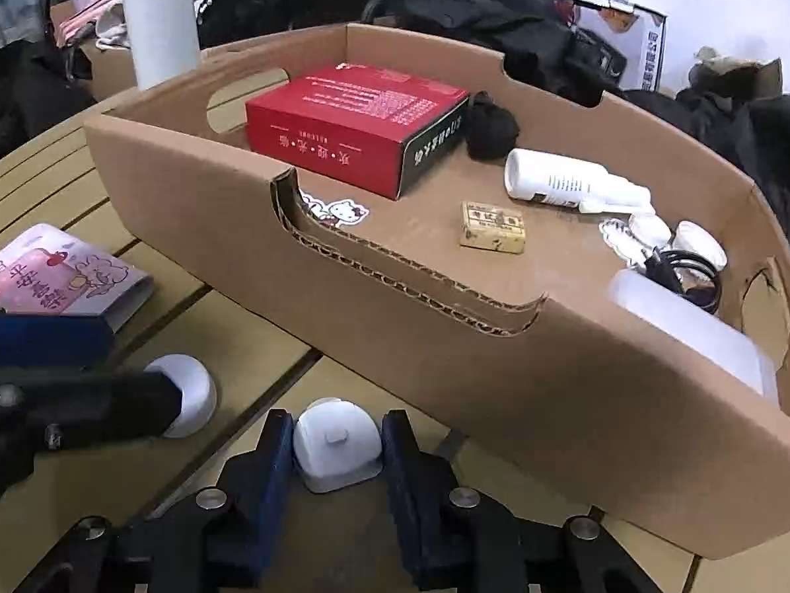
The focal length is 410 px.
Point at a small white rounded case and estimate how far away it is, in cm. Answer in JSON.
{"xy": [337, 445], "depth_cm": 11.1}
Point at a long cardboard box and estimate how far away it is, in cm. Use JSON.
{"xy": [476, 345], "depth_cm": 9.1}
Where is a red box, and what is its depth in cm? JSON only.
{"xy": [355, 123], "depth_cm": 18.3}
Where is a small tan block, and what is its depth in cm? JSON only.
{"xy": [494, 227], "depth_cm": 17.5}
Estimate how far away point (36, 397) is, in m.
0.064
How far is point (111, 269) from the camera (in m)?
0.155
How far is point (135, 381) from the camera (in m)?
0.090
